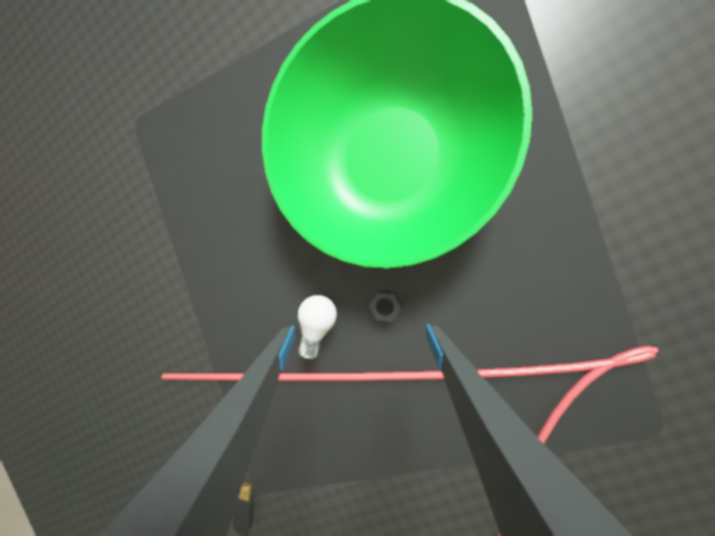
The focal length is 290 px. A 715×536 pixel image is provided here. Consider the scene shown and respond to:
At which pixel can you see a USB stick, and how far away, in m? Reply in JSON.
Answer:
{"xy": [243, 511], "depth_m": 0.239}

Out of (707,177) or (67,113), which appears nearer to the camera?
(707,177)

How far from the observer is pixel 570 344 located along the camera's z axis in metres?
0.182

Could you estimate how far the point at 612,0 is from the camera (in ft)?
0.540

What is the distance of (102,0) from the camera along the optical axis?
242 millimetres

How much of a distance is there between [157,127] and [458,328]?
0.947ft

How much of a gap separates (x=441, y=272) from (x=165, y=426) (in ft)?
0.922

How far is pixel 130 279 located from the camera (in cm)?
25.8

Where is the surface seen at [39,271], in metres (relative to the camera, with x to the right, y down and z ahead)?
(-0.314, 0.003, 0.283)

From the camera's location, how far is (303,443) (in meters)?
0.231

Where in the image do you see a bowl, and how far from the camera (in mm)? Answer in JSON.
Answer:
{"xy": [397, 129], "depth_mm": 192}

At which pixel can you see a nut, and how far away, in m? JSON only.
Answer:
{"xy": [386, 314], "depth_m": 0.202}

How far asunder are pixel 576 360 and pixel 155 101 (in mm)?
370

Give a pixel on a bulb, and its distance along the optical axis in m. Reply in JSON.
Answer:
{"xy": [314, 324], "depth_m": 0.193}

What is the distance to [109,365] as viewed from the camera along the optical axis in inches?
10.69

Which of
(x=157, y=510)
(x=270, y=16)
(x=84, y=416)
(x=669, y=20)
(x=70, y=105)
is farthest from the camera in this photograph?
(x=84, y=416)

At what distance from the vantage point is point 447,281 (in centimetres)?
19.6

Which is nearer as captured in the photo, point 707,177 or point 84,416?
point 707,177

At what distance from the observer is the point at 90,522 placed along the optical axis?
0.294m

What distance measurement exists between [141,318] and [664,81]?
0.410m

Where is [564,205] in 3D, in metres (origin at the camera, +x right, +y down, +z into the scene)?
(0.128, -0.038, 0.177)
